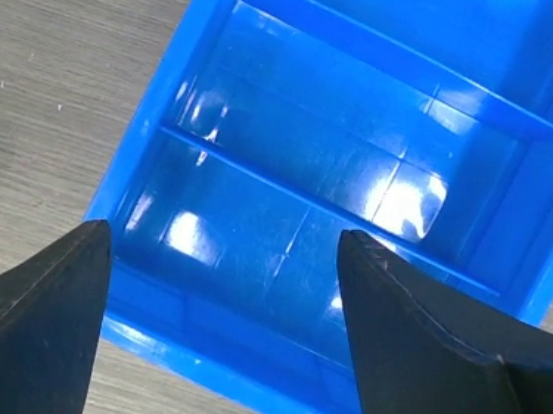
**Question:** Give me the depth of point x=111, y=140. Measure in cm.
**Answer:** 32

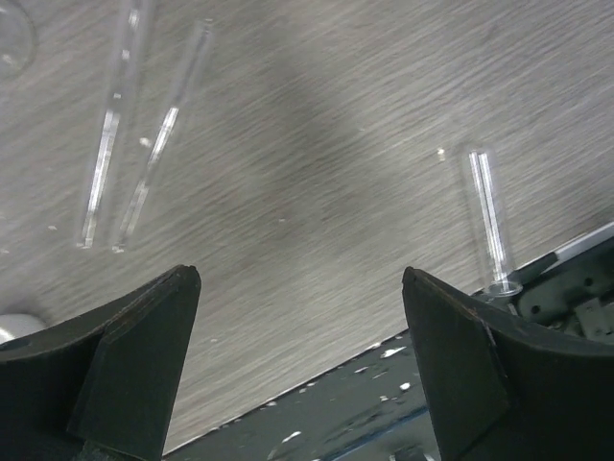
**Question:** Give me the depth of point x=580, y=318. Measure in cm.
**Answer:** 25

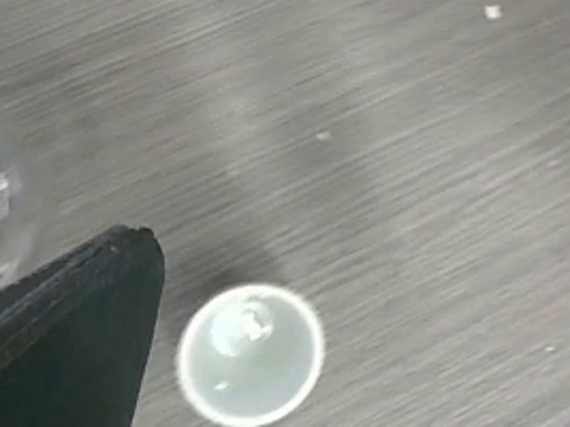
**Question:** Give me the depth of point x=285, y=167. Measure in cm.
**Answer:** 31

